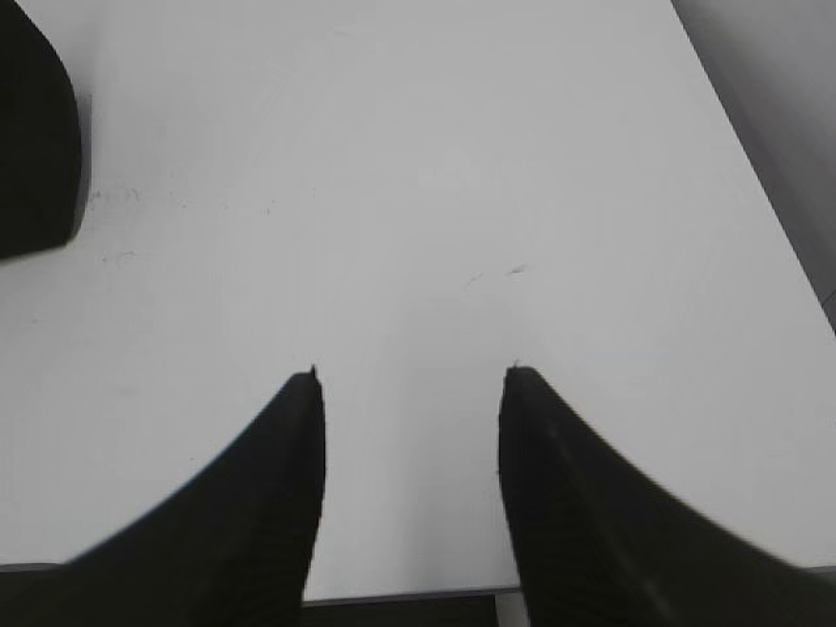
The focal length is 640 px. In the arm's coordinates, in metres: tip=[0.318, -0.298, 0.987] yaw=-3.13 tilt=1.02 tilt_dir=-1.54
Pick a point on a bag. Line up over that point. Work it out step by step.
Bag: pixel (33, 144)
Where the gripper would land: (426, 599)
Error right in the image: about -0.224 m
Error up in the image: about 0.242 m
Image right, in the arm's axes = (cos(yaw), sin(yaw)) = (cos(-3.13), sin(-3.13)) = (-1.000, -0.012)
Image up, in the arm's axes = (-sin(yaw), cos(yaw)) = (0.012, -1.000)
Move = error right * image right + error up * image up = -0.224 * (-1.000, -0.012) + 0.242 * (0.012, -1.000) = (0.227, -0.239) m
New position = tip + move = (0.318, -0.298) + (0.227, -0.239) = (0.545, -0.537) m
Length of the move = sqrt(0.227^2 + (-0.239)^2) = 0.330 m
Lined up to begin with (within 0.02 m)? 0.330 >= 0.02, so no
